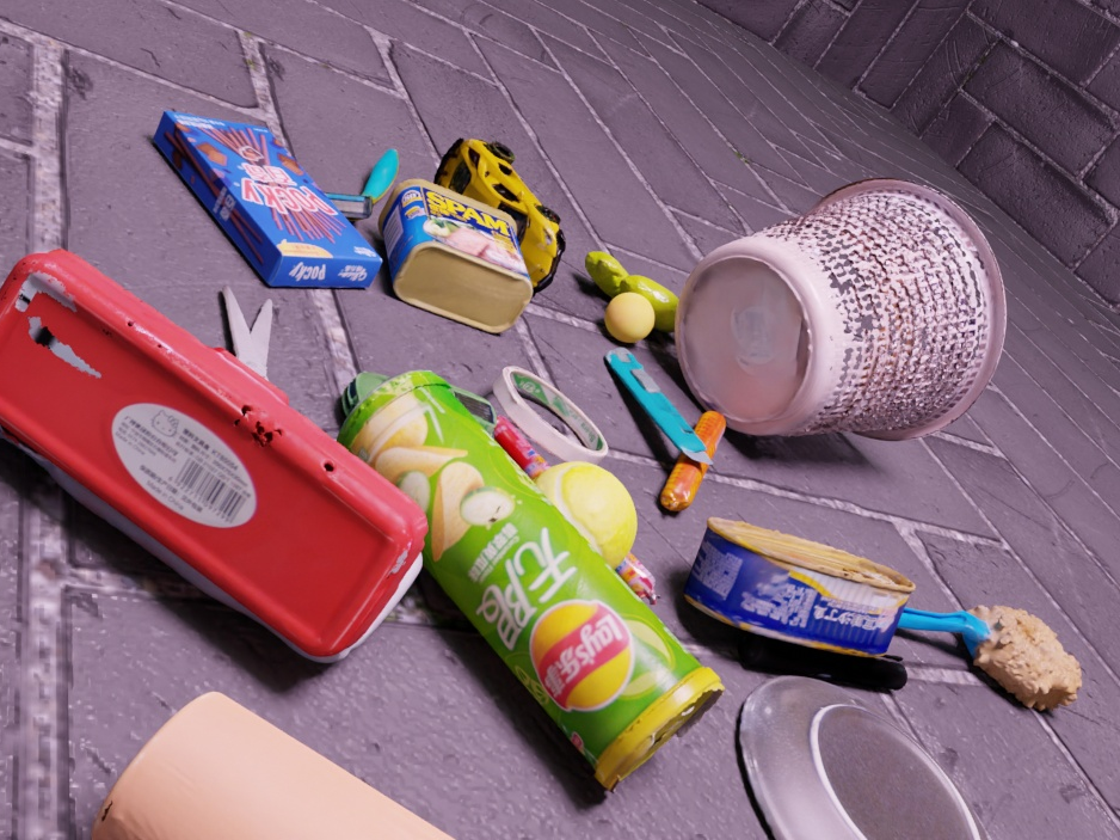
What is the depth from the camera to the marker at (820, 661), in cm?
66.3
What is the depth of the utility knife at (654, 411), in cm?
80.1
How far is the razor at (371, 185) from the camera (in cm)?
83.1
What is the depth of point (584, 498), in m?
0.63
